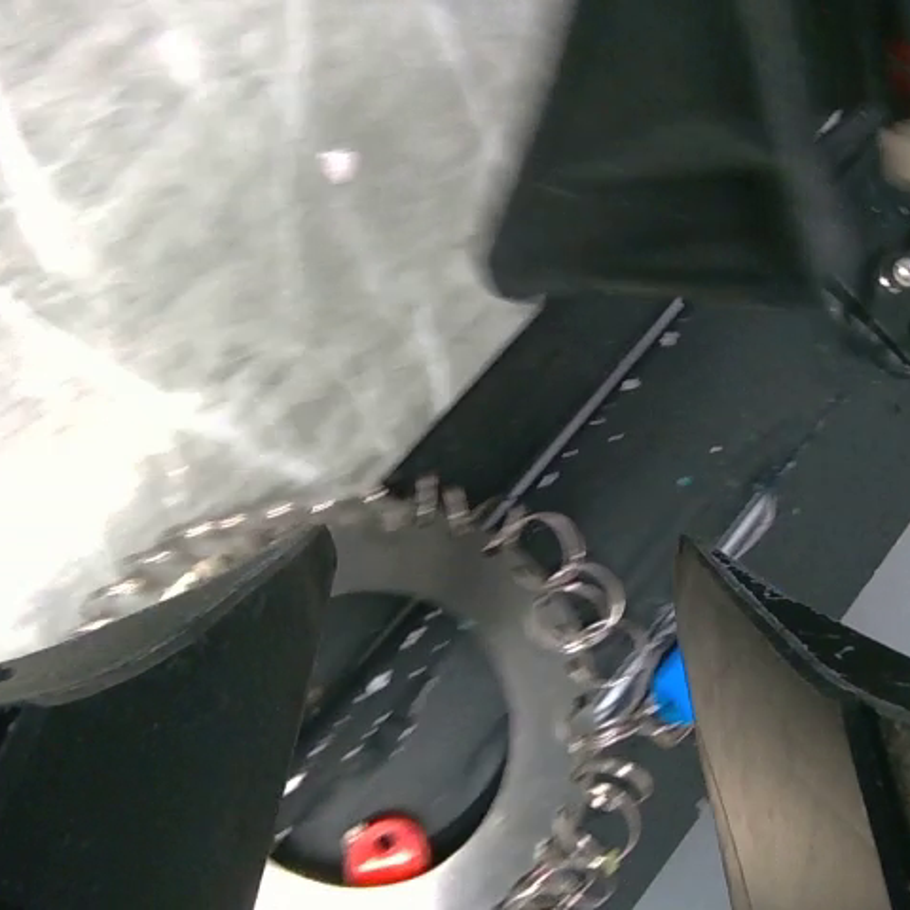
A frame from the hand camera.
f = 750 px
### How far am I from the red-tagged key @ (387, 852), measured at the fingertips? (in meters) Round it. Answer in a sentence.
It measures 0.13 metres.

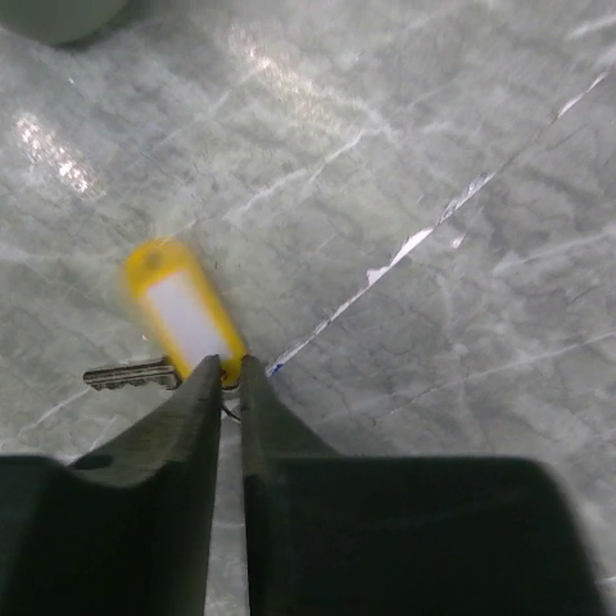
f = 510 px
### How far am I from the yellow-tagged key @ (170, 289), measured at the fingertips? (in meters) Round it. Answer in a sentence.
It measures 0.03 metres.

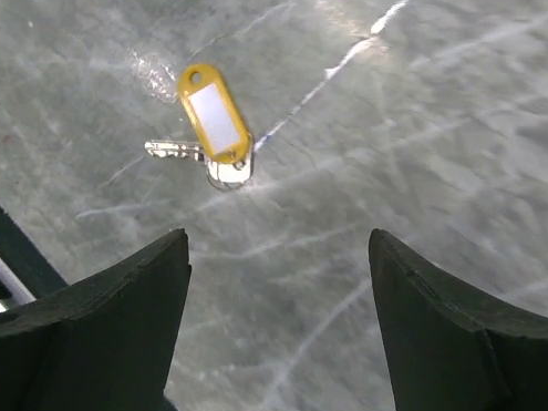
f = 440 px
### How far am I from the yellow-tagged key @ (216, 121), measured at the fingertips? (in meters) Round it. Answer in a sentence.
It measures 0.07 metres.

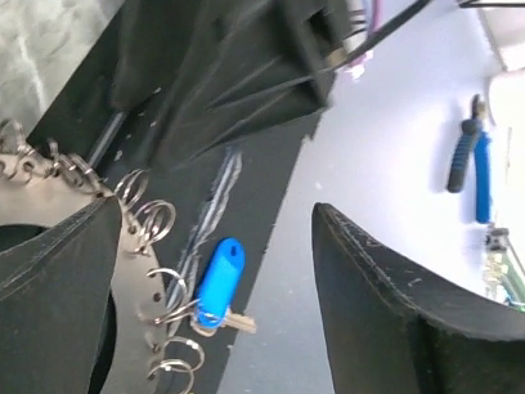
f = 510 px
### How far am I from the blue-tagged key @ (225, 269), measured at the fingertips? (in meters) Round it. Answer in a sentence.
It measures 0.13 metres.

